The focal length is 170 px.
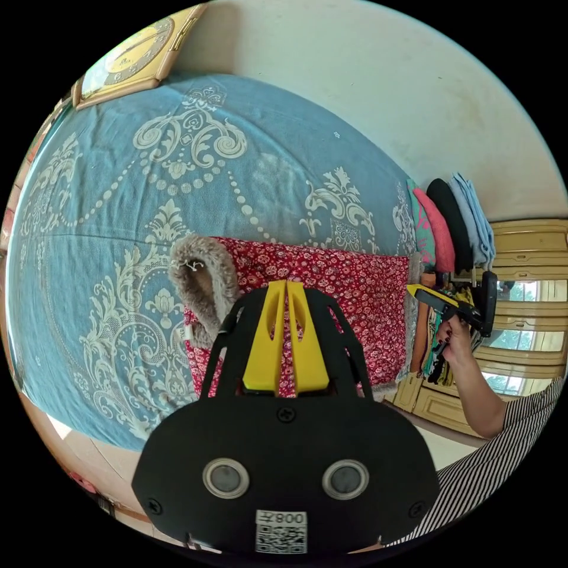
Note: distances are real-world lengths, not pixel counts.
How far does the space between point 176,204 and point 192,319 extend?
0.20 m

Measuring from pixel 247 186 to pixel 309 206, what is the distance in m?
0.15

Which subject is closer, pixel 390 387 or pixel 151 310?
pixel 151 310

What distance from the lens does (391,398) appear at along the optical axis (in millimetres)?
1588

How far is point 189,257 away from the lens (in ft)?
0.51

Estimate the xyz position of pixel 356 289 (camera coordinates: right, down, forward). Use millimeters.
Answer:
(139, -1, 315)

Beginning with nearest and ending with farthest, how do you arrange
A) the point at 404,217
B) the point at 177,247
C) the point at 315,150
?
the point at 177,247
the point at 315,150
the point at 404,217

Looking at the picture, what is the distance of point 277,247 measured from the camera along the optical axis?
0.26 m

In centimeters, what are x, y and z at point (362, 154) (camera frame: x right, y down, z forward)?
(27.5, -49.2, 44.2)

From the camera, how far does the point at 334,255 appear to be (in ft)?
0.97

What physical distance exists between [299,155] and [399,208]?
494 mm

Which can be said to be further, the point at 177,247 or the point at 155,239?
the point at 155,239

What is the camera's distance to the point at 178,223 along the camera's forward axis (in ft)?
0.78

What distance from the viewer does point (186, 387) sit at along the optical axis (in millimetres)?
248

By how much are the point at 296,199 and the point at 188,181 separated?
0.23 metres

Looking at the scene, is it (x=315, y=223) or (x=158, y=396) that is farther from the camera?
(x=315, y=223)

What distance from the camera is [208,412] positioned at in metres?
0.05

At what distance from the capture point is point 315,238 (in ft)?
1.19

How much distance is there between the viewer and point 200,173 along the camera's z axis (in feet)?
0.80

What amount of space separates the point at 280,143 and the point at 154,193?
301 mm

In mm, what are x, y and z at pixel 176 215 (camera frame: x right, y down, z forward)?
(-193, -131, 235)

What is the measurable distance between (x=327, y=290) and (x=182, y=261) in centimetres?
22.7

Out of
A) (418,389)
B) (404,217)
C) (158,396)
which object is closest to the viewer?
(158,396)
